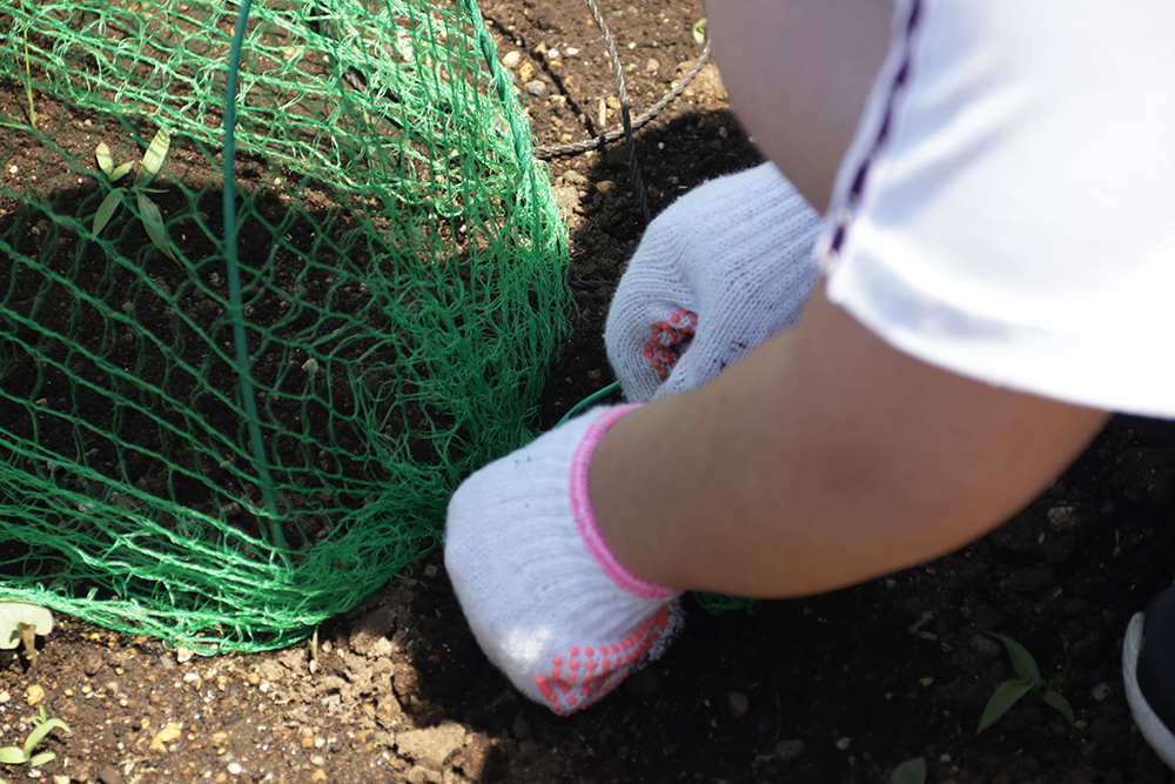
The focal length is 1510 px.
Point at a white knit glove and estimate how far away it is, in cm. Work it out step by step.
Pixel: (552, 573)
Edge pixels: (512, 453), (592, 702)
Size in pixels = √((592 − 512)² + (702 − 453)²) = 262 px
True size ≈ 9.0 cm
Distance from the camera = focal length × true size ÷ size in pixels = 1510 × 9.0 ÷ 262 = 51.9 cm
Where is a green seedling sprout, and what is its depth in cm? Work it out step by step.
Pixel: (136, 189)
Edge pixels: (159, 129), (165, 255)
Size in pixels = √((165 − 159)² + (255 − 129)²) = 126 px
True size ≈ 5.5 cm
Distance from the camera = focal length × true size ÷ size in pixels = 1510 × 5.5 ÷ 126 = 65.9 cm
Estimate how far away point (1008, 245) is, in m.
0.344
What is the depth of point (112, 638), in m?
0.583
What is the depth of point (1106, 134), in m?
0.342
